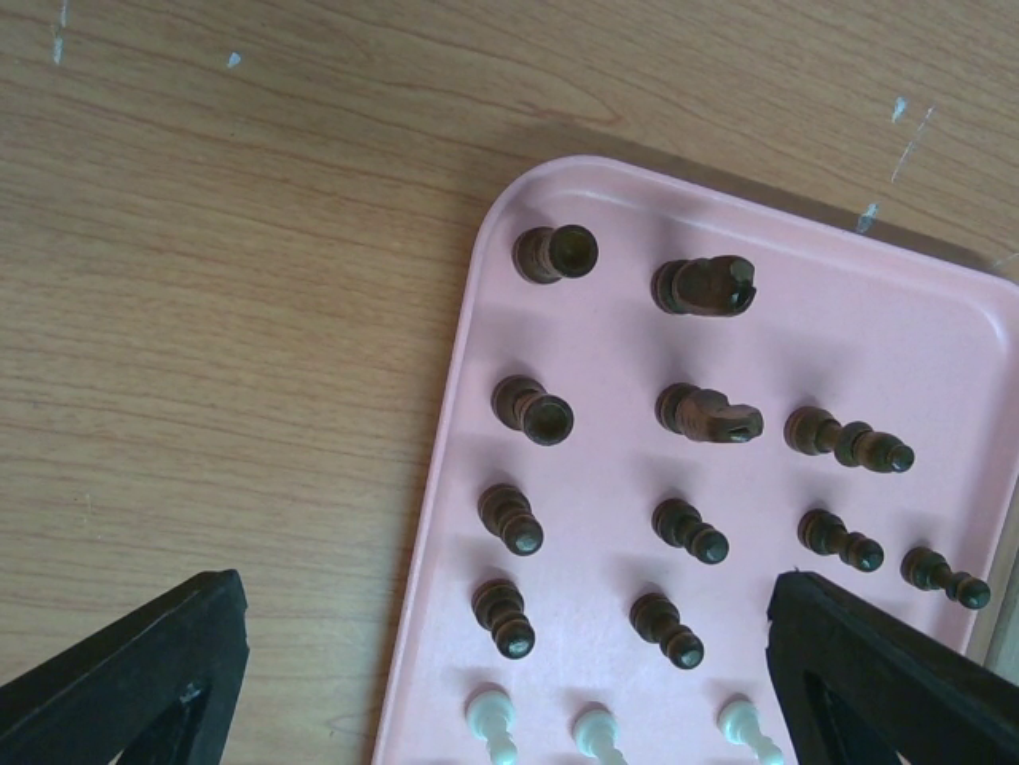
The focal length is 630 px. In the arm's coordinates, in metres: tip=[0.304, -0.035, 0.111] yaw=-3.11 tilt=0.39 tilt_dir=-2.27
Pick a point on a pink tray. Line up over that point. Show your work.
Pink tray: pixel (879, 333)
Spot straight below the gripper: (428, 467)
Gap right in the picture ≈ 0.164 m
Gap up in the picture ≈ 0.034 m
Picture right, in the arm's axes = (cos(yaw), sin(yaw)) = (cos(-3.11), sin(-3.11)) = (-1.000, -0.032)
Picture up, in the arm's axes = (-sin(yaw), cos(yaw)) = (0.032, -1.000)
Move = gap right · picture right + gap up · picture up = 0.164 · (-1.000, -0.032) + 0.034 · (0.032, -1.000) = (-0.163, -0.039) m
Goal = tip + move = (0.304, -0.035) + (-0.163, -0.039) = (0.141, -0.074) m
Length of the move = √((-0.163)² + (-0.039)²) = 0.168 m
Already lined up (within 0.02 m)? 0.168 ≥ 0.02, so no
